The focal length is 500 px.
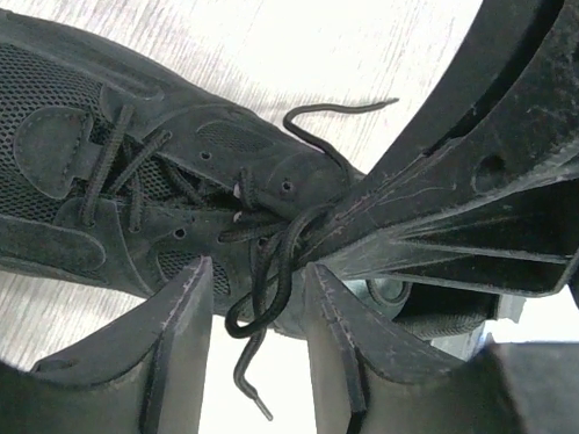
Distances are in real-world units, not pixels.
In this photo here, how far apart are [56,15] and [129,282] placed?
0.126 metres

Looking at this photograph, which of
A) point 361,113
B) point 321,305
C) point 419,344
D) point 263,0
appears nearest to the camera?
point 419,344

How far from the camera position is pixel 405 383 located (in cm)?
4.4

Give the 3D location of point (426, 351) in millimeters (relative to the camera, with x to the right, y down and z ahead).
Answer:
(21, 20, 78)

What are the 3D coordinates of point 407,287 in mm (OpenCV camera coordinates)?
(55, 33, 237)

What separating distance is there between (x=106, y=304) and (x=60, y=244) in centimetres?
8.0

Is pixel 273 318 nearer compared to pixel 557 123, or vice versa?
pixel 557 123

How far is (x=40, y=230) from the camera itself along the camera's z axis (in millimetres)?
162

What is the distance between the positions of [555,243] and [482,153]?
1.67 inches

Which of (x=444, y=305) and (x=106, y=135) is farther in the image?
(x=444, y=305)

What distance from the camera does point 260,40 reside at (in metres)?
0.277

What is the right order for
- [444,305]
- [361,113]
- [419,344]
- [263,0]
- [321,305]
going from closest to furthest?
[419,344] < [321,305] < [444,305] < [263,0] < [361,113]

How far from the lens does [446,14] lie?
1.212ft

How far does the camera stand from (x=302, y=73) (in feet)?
0.974

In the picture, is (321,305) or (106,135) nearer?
(321,305)

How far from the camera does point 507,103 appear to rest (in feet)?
0.354

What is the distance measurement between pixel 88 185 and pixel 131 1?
0.387 ft

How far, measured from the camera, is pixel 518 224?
0.144 m

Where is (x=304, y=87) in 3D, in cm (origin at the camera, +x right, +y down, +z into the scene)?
(0.9, -7.7, 29.8)

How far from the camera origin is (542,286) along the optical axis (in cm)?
15.5

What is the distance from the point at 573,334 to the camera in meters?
0.523

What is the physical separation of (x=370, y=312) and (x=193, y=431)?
47mm

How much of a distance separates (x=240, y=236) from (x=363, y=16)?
211 mm
